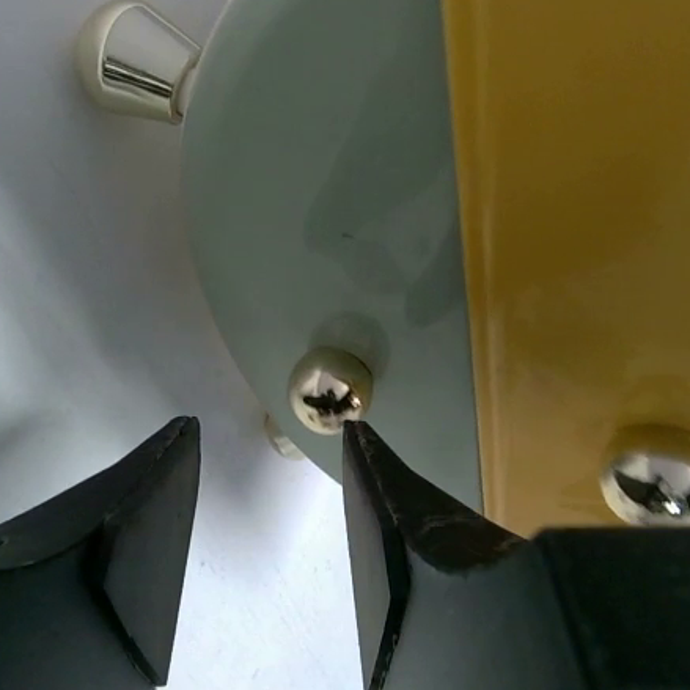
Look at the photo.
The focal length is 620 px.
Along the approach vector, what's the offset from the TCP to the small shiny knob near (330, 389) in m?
0.012
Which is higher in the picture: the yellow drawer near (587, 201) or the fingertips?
the yellow drawer near (587, 201)
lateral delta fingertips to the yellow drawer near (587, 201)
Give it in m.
0.051 to the right
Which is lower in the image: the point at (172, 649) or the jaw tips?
the point at (172, 649)
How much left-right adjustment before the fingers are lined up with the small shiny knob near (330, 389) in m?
0.015 to the right
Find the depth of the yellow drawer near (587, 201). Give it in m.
0.095
